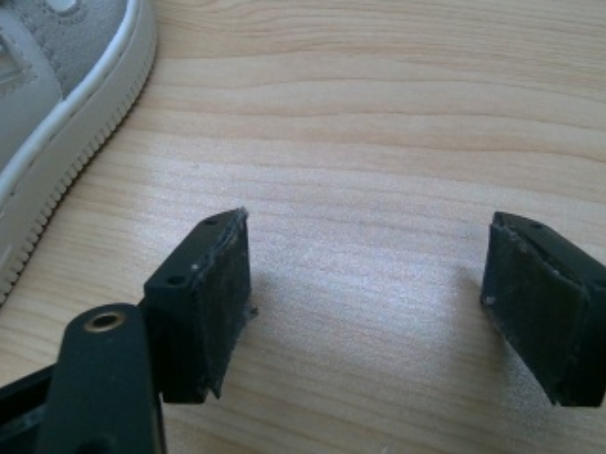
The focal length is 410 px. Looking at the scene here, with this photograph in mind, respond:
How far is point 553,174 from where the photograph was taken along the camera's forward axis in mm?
120

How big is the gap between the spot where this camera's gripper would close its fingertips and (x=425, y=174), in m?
0.032

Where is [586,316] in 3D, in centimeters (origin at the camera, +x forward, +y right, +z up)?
(5.9, 4.3, -1.4)

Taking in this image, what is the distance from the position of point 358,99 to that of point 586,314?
0.331ft

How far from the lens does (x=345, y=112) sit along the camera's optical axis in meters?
0.136

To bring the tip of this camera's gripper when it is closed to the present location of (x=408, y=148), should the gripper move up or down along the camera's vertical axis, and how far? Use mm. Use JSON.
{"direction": "up", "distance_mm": 31}

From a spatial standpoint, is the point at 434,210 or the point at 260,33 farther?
the point at 260,33

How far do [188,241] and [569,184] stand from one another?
0.110 m

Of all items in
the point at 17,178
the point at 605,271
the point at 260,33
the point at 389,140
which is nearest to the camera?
the point at 605,271

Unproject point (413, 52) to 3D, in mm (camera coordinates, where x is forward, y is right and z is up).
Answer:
(149, 41, 65)

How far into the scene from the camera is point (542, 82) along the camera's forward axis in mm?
139

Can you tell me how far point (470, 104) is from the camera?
0.135 meters

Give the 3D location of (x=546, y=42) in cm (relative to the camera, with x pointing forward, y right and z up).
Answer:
(14.8, 9.2, 7.0)

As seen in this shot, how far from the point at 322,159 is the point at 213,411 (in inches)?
2.97

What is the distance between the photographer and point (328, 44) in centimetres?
15.3

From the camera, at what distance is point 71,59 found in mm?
117

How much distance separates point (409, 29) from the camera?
155mm

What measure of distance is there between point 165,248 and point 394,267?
0.205 ft

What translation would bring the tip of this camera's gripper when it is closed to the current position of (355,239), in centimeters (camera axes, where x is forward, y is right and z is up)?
(0.2, -0.3, 0.3)

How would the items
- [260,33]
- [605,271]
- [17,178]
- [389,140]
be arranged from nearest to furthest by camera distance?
[605,271], [17,178], [389,140], [260,33]

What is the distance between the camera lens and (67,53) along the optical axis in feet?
0.380

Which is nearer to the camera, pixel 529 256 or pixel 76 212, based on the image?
pixel 529 256

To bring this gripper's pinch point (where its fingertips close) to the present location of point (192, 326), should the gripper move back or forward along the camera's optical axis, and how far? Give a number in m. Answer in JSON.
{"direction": "back", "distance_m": 0.047}

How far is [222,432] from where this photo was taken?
93 millimetres

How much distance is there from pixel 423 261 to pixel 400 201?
2.0cm

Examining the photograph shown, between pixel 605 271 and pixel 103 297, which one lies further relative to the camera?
pixel 103 297

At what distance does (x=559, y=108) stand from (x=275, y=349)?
12.1 cm
